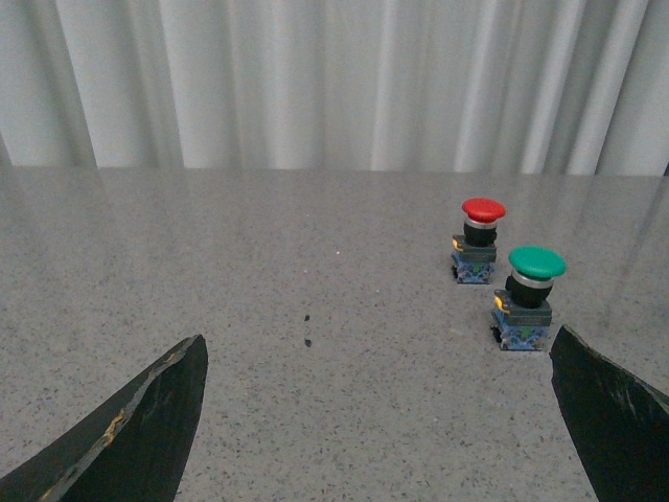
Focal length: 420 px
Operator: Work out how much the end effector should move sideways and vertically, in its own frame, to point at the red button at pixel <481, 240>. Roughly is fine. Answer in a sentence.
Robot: It's 5 inches to the right and 4 inches down in the gripper's frame.
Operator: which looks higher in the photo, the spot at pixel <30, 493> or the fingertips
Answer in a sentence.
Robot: The fingertips are higher in the photo.
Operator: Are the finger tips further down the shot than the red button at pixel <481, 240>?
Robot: Yes.
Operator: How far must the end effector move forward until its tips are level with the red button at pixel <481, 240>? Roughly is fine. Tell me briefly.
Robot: 10 inches in the pointing direction.
